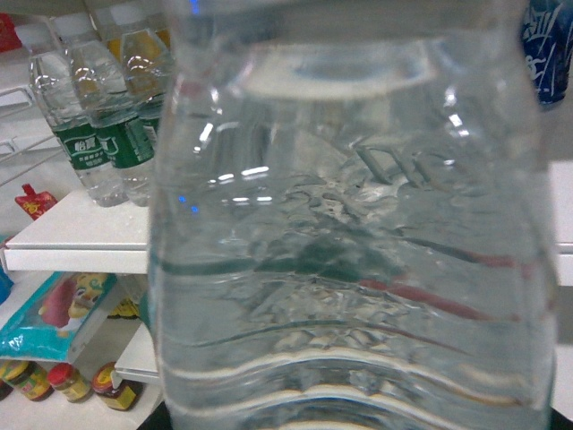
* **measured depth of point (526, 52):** 0.45 m
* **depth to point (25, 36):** 0.39 m
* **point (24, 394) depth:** 0.89 m
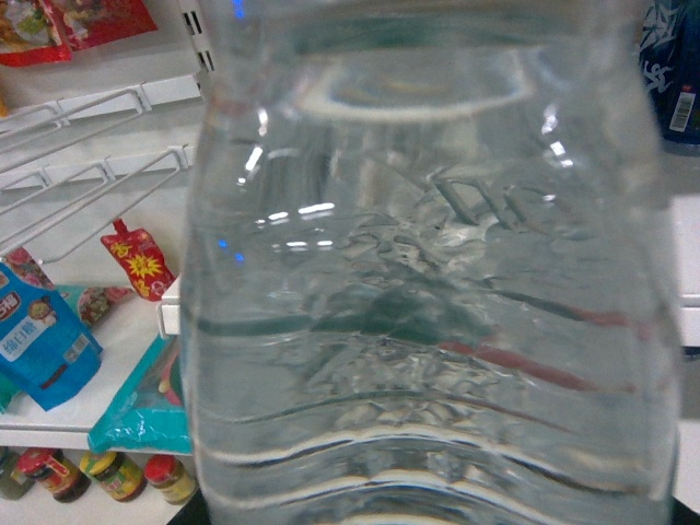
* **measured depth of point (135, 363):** 0.72 m
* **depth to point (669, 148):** 0.45 m
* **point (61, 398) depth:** 0.67 m
